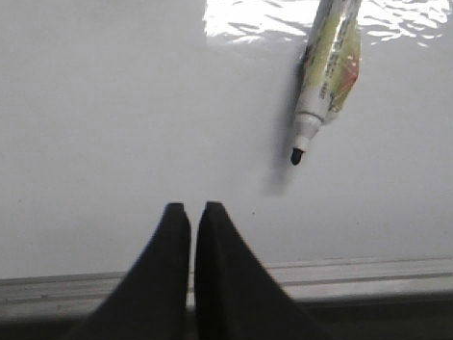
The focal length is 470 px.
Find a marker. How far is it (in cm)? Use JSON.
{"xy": [334, 46], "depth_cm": 24.3}
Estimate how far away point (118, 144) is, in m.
0.251
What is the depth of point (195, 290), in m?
0.109
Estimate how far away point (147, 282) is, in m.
0.078
